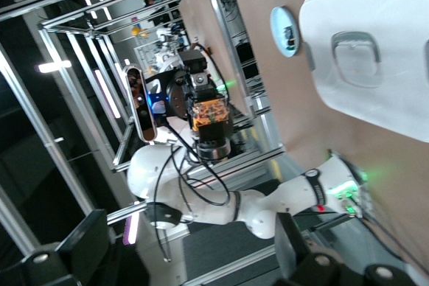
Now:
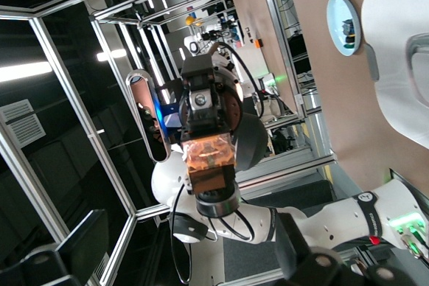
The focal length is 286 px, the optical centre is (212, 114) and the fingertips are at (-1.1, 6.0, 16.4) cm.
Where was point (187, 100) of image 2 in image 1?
[188, 80]
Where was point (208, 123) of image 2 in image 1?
[209, 92]
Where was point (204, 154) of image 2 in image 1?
[208, 113]
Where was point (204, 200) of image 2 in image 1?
[206, 147]
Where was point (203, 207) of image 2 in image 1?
[204, 154]
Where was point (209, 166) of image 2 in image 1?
[211, 121]
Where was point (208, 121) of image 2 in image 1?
[209, 91]
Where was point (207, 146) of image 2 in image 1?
[210, 107]
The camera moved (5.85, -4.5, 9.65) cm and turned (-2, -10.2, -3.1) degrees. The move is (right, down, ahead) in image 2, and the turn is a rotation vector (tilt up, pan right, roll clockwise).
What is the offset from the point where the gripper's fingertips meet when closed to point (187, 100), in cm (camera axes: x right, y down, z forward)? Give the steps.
Match in image 1: (188, 80)
Lens distortion: small
With the camera's turn undone = (188, 80) rotated by (2, 10.2, 3.1) degrees = (241, 70)
Disparity in x = 241 - 187 = 54 px
Pixels from centre = 241 - 212 = 29 px
Depth = (focal length * move right - pixels from centre * move ahead) / disparity = (286 * 5.85 - 29 * 9.65) / 54 = (1673.1 - 279.85) / 54 = 1393.25 / 54 = 25.8 cm
Right of the camera = (x - centre x) * depth / focal length = (187 - 212) * 25.8 / 286 = -2.3 cm
Down from the camera = (y - centre y) * depth / focal length = (100 - 114) * 25.8 / 286 = -1.3 cm
Offset = (right, down, depth) - fingertips = (-2.3, -1.3, 25.8) - (-1.1, 6.0, 16.4) = (-1.2, -7.3, 9.4) cm
Between the fingers? no
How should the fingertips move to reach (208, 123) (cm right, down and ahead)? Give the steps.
Match in image 1: (209, 92)
Lens distortion: small
With the camera's turn undone = (209, 92) rotated by (2, 10.2, 3.1) degrees = (262, 83)
Disparity in x = 262 - 208 = 54 px
Pixels from centre = 262 - 212 = 50 px
Depth = (focal length * move right - pixels from centre * move ahead) / disparity = (286 * 5.85 - 50 * 9.65) / 54 = (1673.1 - 482.5) / 54 = 1190.6 / 54 = 22.0 cm
Right of the camera = (x - centre x) * depth / focal length = (208 - 212) * 22.0 / 286 = -0.3 cm
Down from the camera = (y - centre y) * depth / focal length = (123 - 114) * 22.0 / 286 = 0.7 cm
Offset = (right, down, depth) - fingertips = (-0.3, 0.7, 22.0) - (-1.1, 6.0, 16.4) = (0.8, -5.3, 5.6) cm
Between the fingers? no
